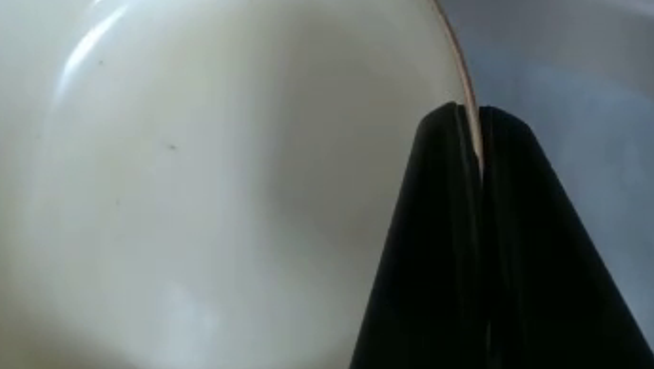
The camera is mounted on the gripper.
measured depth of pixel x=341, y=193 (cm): 16.0
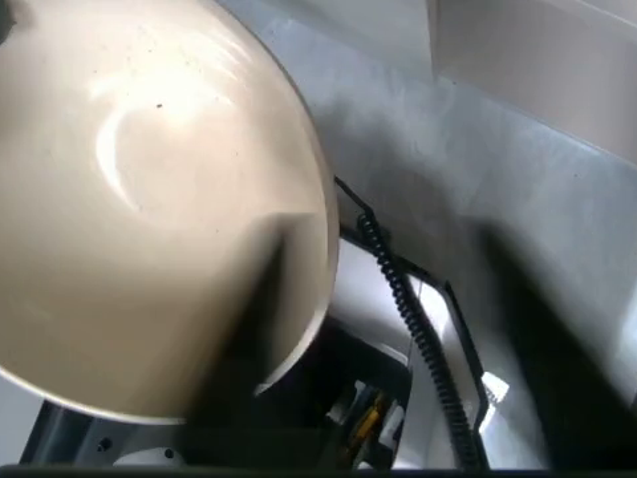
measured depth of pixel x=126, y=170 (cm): 13.9
